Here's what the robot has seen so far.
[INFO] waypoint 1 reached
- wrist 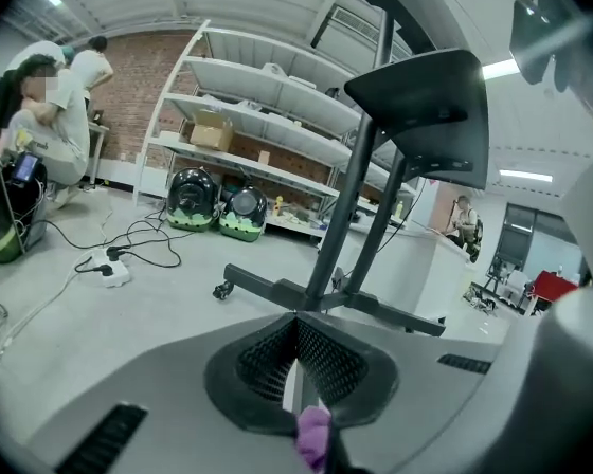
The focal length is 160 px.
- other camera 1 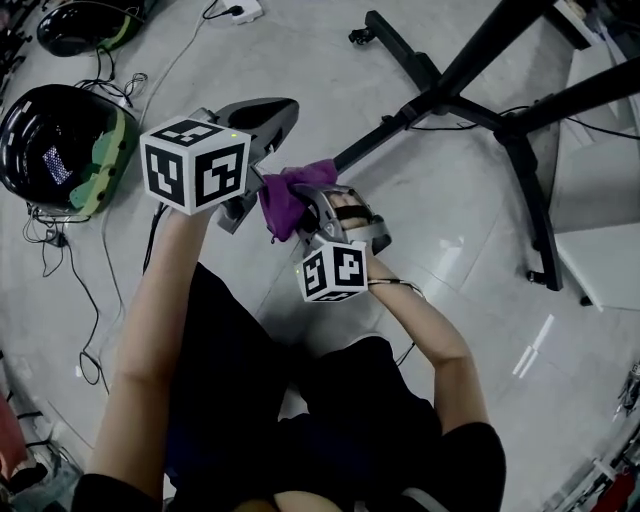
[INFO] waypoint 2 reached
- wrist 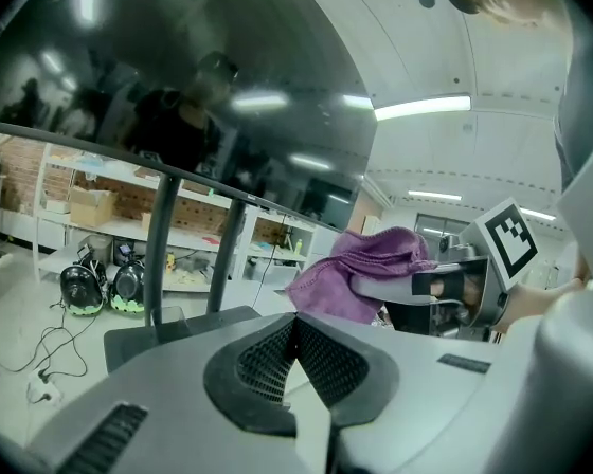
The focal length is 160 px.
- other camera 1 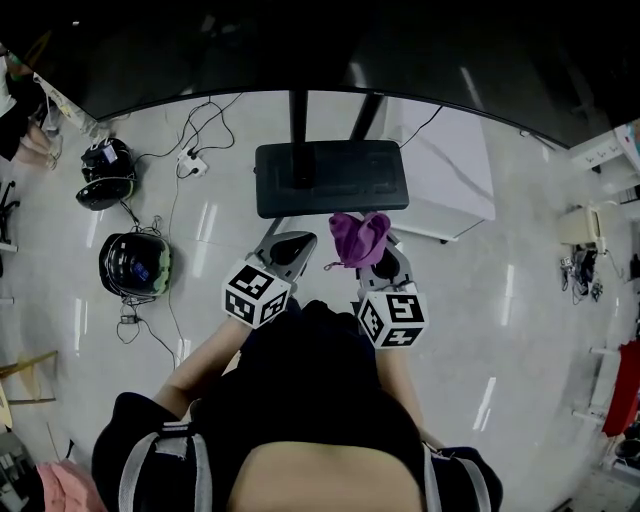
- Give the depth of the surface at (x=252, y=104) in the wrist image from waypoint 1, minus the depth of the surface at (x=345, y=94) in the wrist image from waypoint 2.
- 666 millimeters
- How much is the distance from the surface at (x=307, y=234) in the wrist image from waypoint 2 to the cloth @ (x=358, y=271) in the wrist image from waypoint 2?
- around 2121 millimeters
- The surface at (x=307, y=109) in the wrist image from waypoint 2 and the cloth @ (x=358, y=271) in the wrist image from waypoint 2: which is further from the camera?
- the surface at (x=307, y=109) in the wrist image from waypoint 2
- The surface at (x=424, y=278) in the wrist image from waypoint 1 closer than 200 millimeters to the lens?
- no
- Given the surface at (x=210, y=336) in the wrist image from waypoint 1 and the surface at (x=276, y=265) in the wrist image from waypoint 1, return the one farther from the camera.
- the surface at (x=276, y=265) in the wrist image from waypoint 1
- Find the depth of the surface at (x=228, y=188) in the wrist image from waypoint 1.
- around 1526 millimeters
